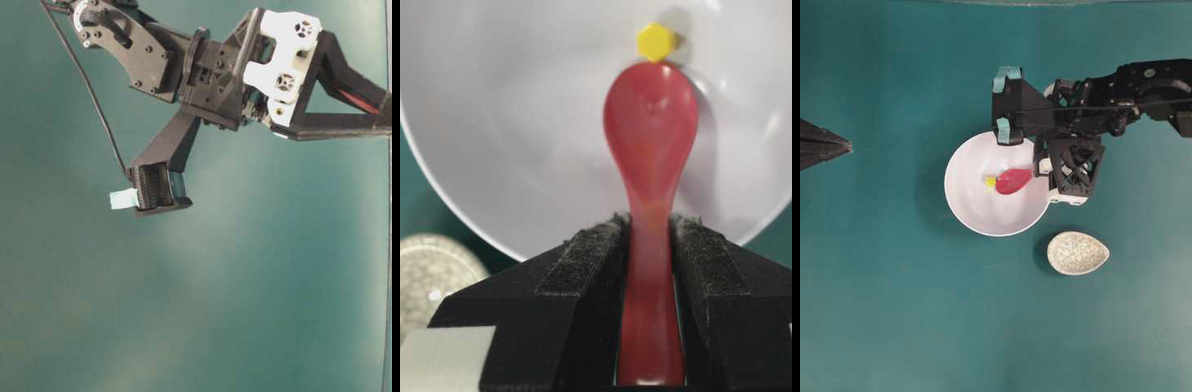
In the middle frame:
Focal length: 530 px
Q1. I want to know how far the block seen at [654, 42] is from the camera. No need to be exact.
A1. The camera is 217 millimeters from the block seen at [654, 42].

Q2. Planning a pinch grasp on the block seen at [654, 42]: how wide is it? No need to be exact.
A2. Maybe 16 millimeters.

